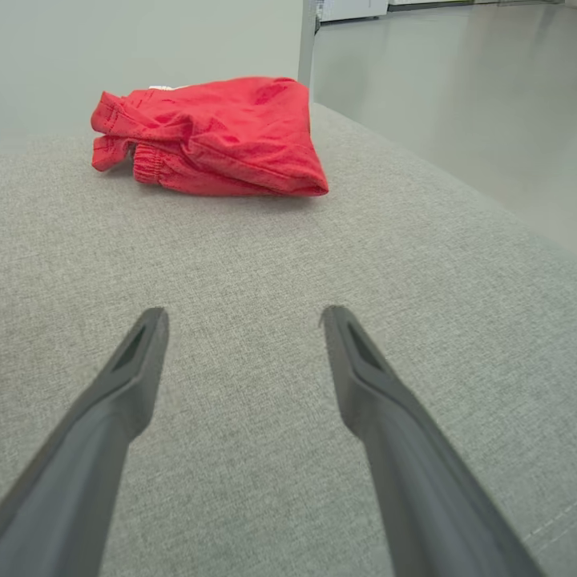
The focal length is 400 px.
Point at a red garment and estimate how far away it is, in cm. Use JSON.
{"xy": [219, 133], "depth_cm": 23.9}
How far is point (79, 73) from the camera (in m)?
0.602
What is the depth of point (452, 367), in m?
0.178
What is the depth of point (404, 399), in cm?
7.4
